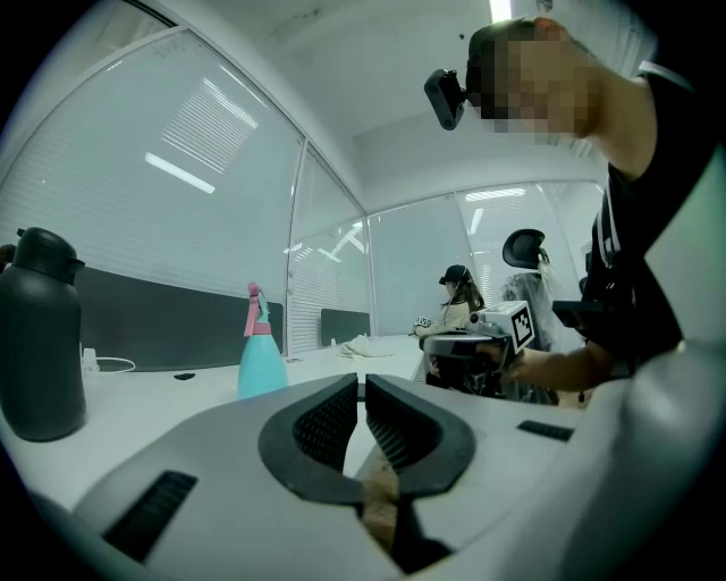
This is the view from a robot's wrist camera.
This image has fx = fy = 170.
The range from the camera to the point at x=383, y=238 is 2079 millimetres.
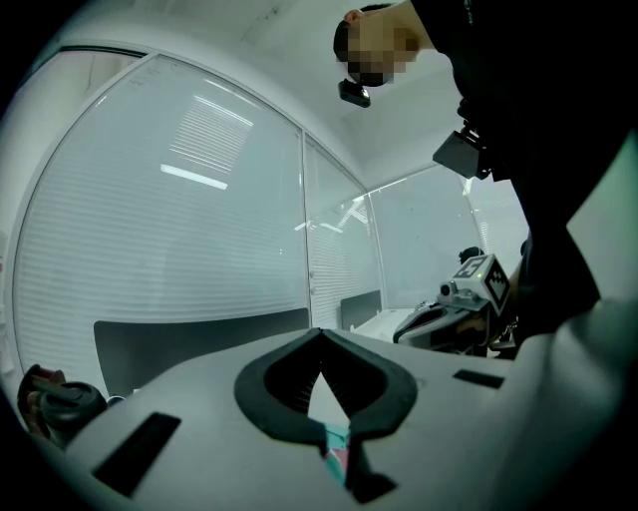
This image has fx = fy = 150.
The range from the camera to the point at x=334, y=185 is 1275 millimetres.
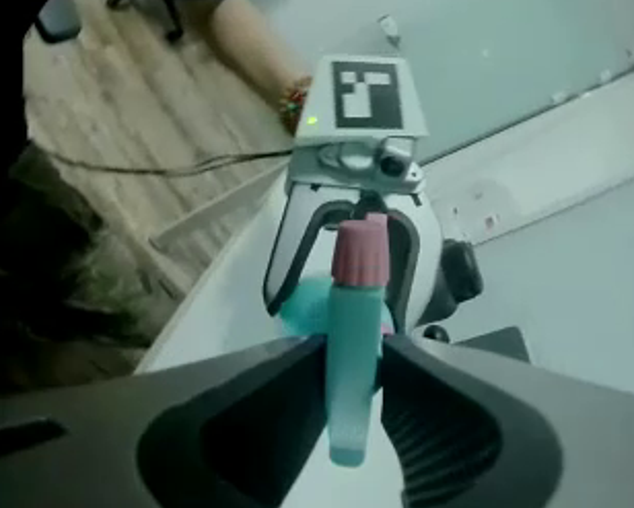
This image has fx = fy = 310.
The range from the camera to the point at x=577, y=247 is 722 millimetres.
